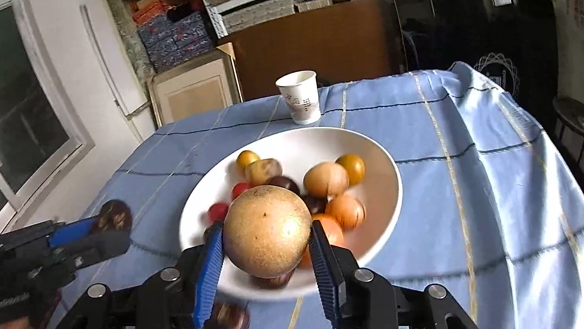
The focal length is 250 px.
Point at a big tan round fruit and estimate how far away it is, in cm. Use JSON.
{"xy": [267, 223], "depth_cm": 10.5}
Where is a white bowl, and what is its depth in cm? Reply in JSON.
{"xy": [299, 148], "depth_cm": 37.1}
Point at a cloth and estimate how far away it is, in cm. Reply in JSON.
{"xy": [477, 191], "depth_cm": 20.7}
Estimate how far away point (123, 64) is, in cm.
136.2
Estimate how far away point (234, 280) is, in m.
0.223
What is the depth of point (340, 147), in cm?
33.7
